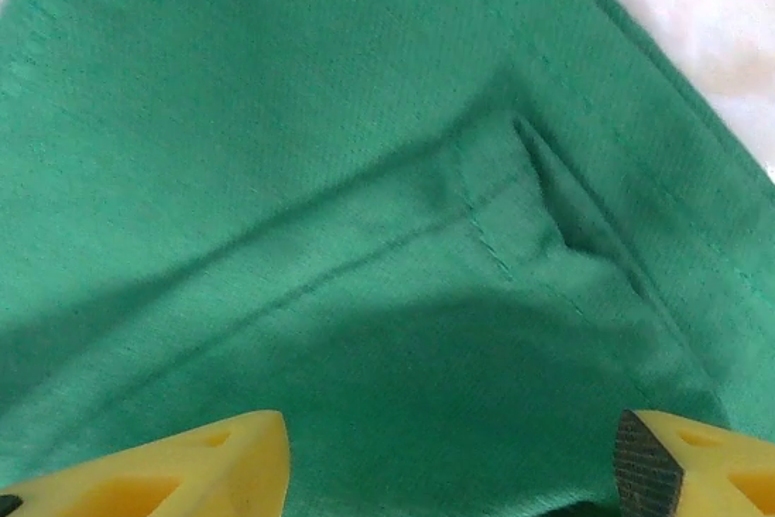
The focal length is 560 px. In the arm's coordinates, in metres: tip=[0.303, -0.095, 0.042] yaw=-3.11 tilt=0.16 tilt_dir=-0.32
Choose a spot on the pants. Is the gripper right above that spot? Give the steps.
Pants: pixel (355, 165)
Where the gripper would land: (474, 340)
Gap right in the image: about -0.025 m
Gap up in the image: about 0.037 m
Image right, in the arm's axes = (cos(yaw), sin(yaw)) = (cos(-3.11), sin(-3.11)) = (-1.000, -0.032)
Image up, in the arm's axes = (-sin(yaw), cos(yaw)) = (0.032, -1.000)
Move = gap right * image right + gap up * image up = -0.025 * (-1.000, -0.032) + 0.037 * (0.032, -1.000) = (0.026, -0.036) m
New position = tip + move = (0.303, -0.095) + (0.026, -0.036) = (0.329, -0.131) m
Length of the move = sqrt(0.026^2 + (-0.036)^2) = 0.044 m
Lined up (within 0.02 m)? 0.044 >= 0.02, so no
